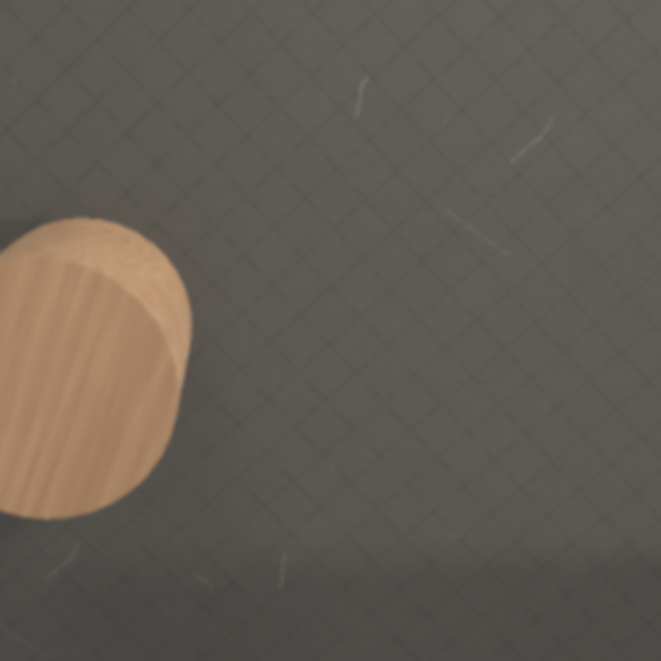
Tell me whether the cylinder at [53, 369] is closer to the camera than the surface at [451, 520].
yes
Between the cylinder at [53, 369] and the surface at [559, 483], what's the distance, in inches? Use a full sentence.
The real-world distance between the cylinder at [53, 369] and the surface at [559, 483] is approximately 5.3 in.
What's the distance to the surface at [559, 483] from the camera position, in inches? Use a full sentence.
The surface at [559, 483] appears at a camera distance of 10.6 in.
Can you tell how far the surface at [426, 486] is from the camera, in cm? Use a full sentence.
The surface at [426, 486] appears at a camera distance of 26.5 cm.
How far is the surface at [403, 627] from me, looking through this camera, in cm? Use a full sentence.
From the viewpoint of this photo, the surface at [403, 627] is 27.4 cm away.
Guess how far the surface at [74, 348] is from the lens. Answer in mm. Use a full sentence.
Measured from the camera, the surface at [74, 348] is 194 mm away.
